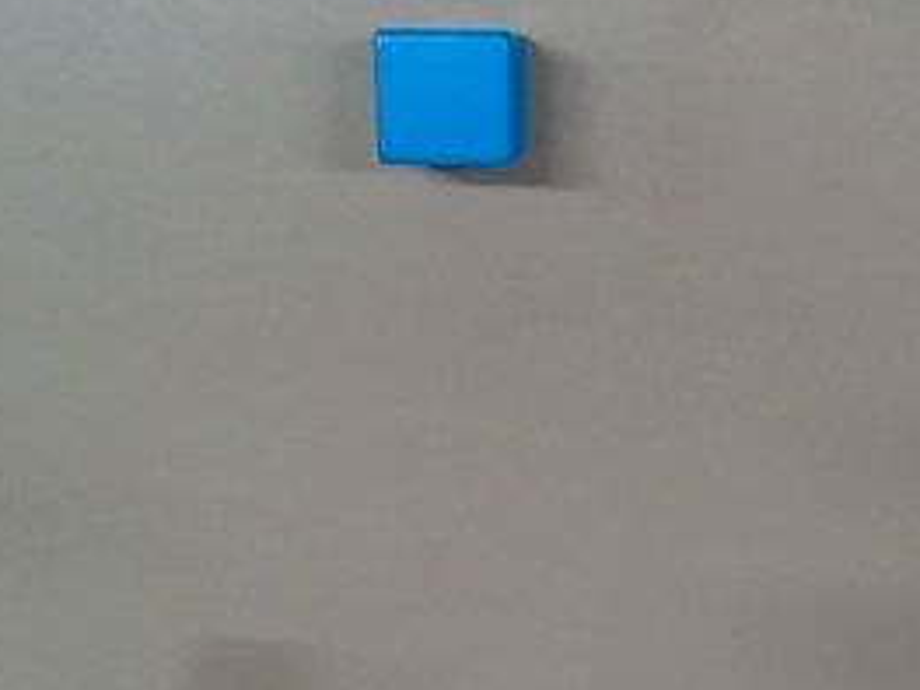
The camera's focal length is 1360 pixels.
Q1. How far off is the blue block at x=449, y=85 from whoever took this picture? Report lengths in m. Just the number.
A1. 0.500

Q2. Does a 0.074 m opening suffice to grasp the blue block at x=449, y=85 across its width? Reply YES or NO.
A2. YES

